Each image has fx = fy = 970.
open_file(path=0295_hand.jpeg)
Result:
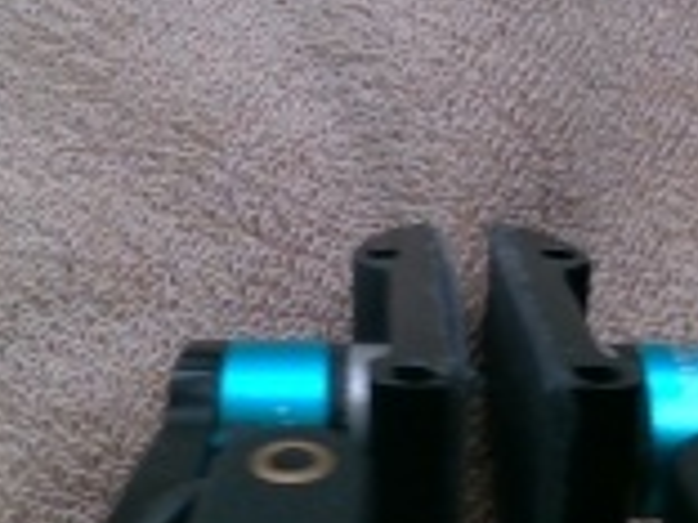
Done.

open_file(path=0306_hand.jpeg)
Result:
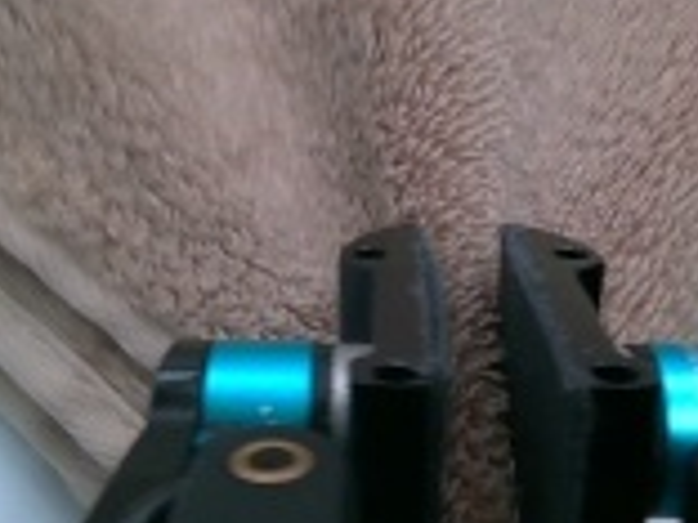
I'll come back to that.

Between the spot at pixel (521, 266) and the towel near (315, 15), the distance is 6.6 centimetres.
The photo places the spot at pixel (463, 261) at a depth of 12.1 centimetres.
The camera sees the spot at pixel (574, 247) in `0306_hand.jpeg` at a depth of 10.3 centimetres.
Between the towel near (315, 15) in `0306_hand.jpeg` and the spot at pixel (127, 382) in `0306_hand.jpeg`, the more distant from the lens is the towel near (315, 15) in `0306_hand.jpeg`.
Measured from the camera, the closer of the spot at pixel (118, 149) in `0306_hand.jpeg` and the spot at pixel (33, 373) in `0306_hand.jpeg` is the spot at pixel (33, 373) in `0306_hand.jpeg`.
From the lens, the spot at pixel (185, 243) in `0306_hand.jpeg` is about 11.7 centimetres away.
